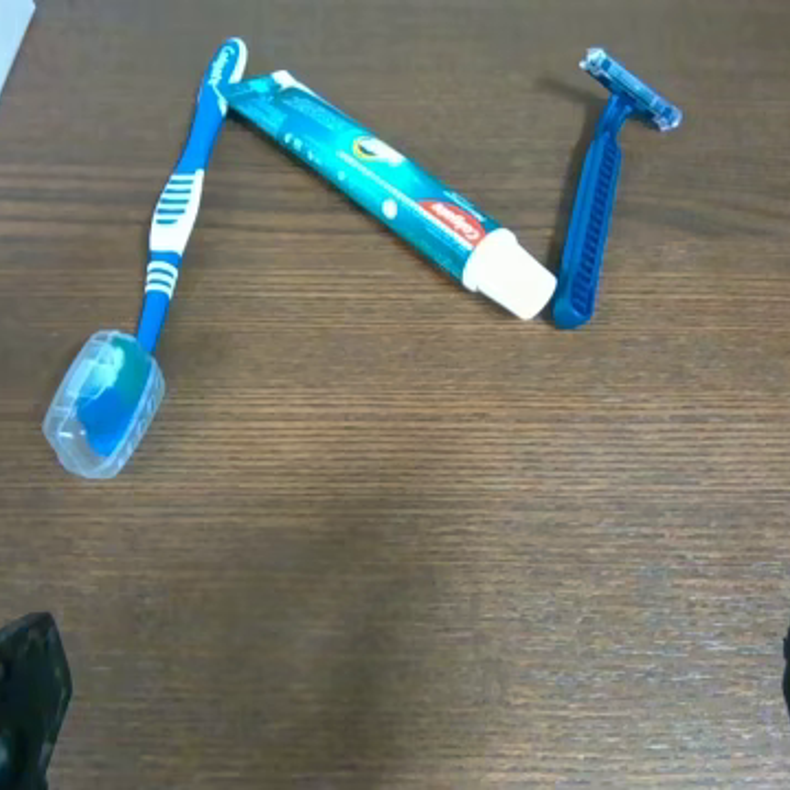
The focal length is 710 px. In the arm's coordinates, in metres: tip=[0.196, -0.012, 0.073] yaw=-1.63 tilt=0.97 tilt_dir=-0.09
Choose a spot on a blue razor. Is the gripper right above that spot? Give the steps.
Blue razor: pixel (637, 102)
Spot straight below the gripper: (395, 725)
Gap right in the picture: about 0.089 m
Gap up in the picture: about 0.213 m
Picture right, in the arm's axes = (cos(yaw), sin(yaw)) = (cos(-1.63), sin(-1.63)) = (-0.059, -0.998)
Picture up, in the arm's axes = (-sin(yaw), cos(yaw)) = (0.998, -0.059)
Move = gap right * picture right + gap up * picture up = 0.089 * (-0.059, -0.998) + 0.213 * (0.998, -0.059) = (0.207, -0.101) m
New position = tip + move = (0.196, -0.012) + (0.207, -0.101) = (0.403, -0.113) m
Distance to move = sqrt(0.207^2 + (-0.101)^2) = 0.230 m
Lined up (within 0.02 m)? 0.230 >= 0.02, so no
